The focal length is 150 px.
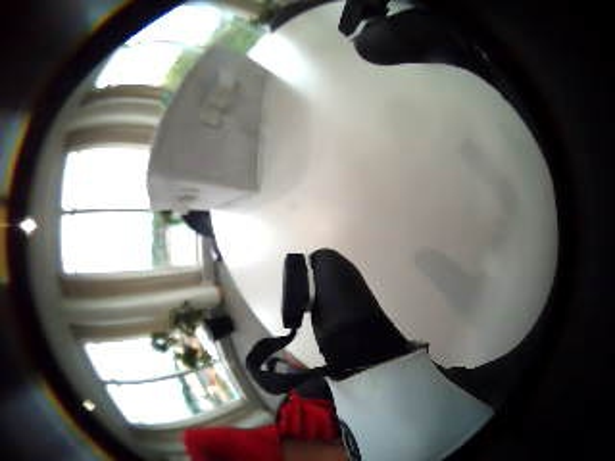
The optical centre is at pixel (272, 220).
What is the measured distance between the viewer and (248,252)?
0.283 m

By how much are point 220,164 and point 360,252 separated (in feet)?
0.723

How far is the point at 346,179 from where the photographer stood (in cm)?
14.6

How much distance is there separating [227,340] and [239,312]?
88.6cm

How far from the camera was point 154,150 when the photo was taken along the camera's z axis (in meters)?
0.148

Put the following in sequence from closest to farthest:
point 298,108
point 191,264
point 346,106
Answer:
point 346,106
point 298,108
point 191,264

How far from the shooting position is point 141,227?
6.107 ft

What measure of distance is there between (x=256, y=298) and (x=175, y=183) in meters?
0.244

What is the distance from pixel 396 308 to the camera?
0.326ft

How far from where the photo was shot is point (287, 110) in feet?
0.686

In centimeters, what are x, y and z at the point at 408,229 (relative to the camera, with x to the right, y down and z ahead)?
(11.8, 0.7, 10.1)

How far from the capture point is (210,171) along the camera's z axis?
202 mm

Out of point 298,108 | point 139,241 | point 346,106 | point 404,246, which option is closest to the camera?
point 404,246

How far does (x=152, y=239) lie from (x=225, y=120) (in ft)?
8.739

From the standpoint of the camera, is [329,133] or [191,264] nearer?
[329,133]

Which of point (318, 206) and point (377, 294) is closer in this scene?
point (377, 294)

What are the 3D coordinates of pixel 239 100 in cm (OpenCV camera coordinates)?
(-6.4, -22.3, 22.3)

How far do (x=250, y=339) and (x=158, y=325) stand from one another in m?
1.259

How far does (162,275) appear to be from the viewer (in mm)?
1869

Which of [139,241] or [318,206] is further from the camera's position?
[139,241]

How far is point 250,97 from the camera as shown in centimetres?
23.9

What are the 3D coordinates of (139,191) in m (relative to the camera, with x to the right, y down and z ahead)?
(-2.100, -0.471, 1.787)

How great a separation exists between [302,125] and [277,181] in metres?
0.091
